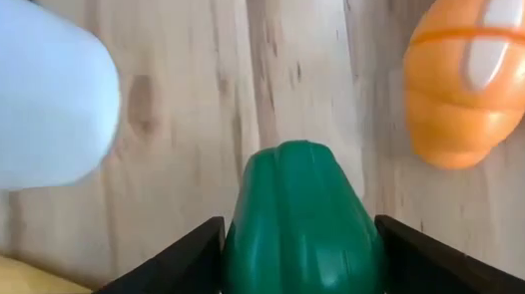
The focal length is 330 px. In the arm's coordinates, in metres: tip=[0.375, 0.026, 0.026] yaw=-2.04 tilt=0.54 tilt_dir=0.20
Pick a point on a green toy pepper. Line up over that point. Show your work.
Green toy pepper: pixel (304, 259)
Spot straight below the gripper: (304, 229)
Error right in the picture ≈ 0.009 m
Error up in the picture ≈ -0.004 m
Picture right, in the arm's axes = (cos(yaw), sin(yaw)) = (cos(-2.04), sin(-2.04)) = (-0.452, -0.892)
Picture up, in the arm's axes = (-sin(yaw), cos(yaw)) = (0.892, -0.452)
Move = error right × picture right + error up × picture up = 0.009 × (-0.452, -0.892) + (-0.004) × (0.892, -0.452) = (-0.008, -0.006) m
Target = tip + move = (0.375, 0.026) + (-0.008, -0.006) = (0.367, 0.020) m
Distance to move = √((-0.008)² + (-0.006)²) = 0.010 m
Already lined up (within 0.02 m)? 0.010 < 0.02, so yes
